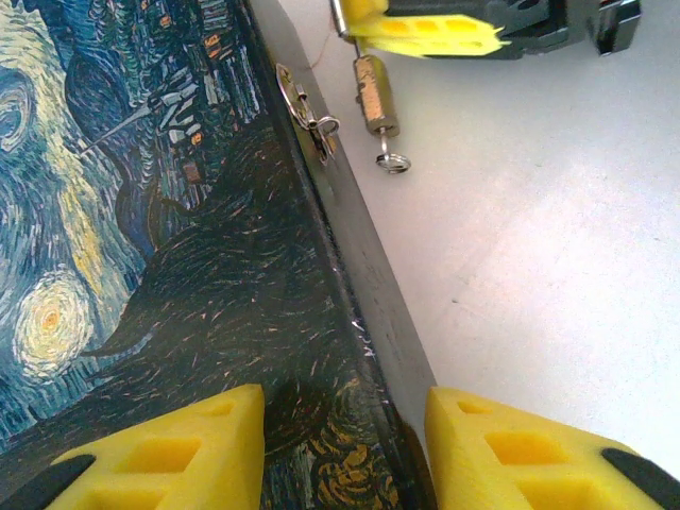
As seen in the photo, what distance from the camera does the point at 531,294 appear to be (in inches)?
6.17

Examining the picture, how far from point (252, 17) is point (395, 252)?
0.341 ft

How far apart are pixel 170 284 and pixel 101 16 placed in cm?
8.9

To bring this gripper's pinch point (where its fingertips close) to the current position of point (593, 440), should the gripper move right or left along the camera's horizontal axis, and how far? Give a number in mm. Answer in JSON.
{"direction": "right", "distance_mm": 39}

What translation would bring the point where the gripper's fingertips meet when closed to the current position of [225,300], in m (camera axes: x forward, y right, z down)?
(0.003, -0.028, -0.024)

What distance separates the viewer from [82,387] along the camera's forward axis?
110 millimetres

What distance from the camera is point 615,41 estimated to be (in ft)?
0.48

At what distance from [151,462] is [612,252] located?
15.7 cm

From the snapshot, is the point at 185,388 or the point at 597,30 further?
the point at 597,30

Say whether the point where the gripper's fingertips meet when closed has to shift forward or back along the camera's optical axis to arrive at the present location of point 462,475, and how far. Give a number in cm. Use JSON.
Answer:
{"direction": "back", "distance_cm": 2.5}

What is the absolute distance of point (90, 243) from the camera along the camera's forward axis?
117 millimetres

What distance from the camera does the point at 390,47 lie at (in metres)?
0.16

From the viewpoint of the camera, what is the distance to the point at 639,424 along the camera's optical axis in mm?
137

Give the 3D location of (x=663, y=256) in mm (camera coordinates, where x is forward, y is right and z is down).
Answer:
(145, 113, 1)

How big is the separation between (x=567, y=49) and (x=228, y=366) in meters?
0.18

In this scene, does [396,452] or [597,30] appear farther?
[597,30]

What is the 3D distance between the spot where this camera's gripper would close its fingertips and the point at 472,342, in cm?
8.3

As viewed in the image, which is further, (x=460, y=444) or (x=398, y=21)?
(x=398, y=21)

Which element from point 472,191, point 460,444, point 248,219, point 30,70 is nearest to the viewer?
point 460,444

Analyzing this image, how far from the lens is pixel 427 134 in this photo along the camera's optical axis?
0.18 meters

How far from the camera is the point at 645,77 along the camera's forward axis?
0.521 feet

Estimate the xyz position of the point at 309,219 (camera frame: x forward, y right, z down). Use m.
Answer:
(0.091, -0.007, -0.007)

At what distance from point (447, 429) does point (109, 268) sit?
0.09 metres

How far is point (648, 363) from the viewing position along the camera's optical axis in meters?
0.14

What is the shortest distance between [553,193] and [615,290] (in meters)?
0.04

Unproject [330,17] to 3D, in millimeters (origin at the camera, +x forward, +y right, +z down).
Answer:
(214, -5, -121)

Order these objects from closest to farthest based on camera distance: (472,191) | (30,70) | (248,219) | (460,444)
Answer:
(460,444) → (248,219) → (30,70) → (472,191)
